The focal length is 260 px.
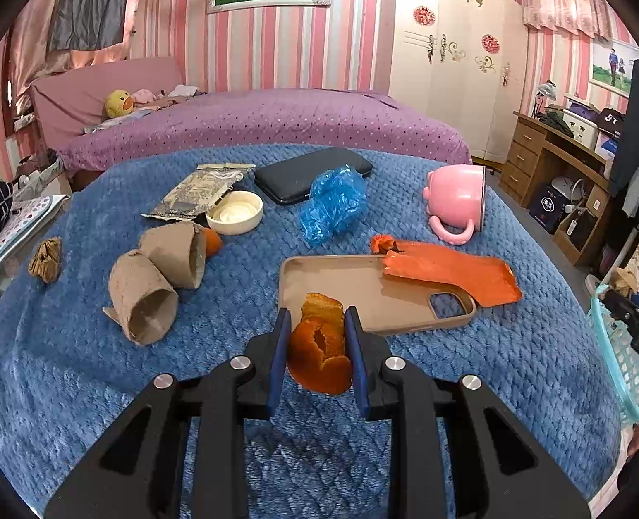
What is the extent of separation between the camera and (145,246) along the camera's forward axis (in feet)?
0.57

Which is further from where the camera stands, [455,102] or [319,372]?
[455,102]

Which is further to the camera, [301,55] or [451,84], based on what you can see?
[301,55]

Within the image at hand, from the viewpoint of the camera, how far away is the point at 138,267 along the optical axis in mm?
145

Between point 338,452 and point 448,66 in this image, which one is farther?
point 448,66

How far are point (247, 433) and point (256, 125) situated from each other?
0.96 meters

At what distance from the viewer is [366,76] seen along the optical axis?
88.23 inches

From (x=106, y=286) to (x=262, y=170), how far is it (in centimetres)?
23.3

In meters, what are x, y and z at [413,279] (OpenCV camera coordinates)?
(0.079, 0.017, 0.204)

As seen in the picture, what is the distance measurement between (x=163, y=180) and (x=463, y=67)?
104.91 inches

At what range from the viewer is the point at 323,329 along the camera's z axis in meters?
0.11

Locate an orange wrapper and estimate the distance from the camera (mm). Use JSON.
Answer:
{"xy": [453, 267], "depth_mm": 200}

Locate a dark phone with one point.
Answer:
(313, 174)

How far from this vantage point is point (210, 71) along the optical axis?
6.850 feet

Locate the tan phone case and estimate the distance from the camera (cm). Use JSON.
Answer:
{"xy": [358, 288], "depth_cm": 19.5}

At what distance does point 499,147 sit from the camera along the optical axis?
2.09 m

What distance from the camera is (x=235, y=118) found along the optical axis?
33.32 inches

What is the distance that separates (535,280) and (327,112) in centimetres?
94.8

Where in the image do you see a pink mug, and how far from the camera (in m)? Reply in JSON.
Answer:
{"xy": [458, 197], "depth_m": 0.241}

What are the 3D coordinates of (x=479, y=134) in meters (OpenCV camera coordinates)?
(1.670, -1.284, 2.049)

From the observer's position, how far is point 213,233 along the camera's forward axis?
0.22m
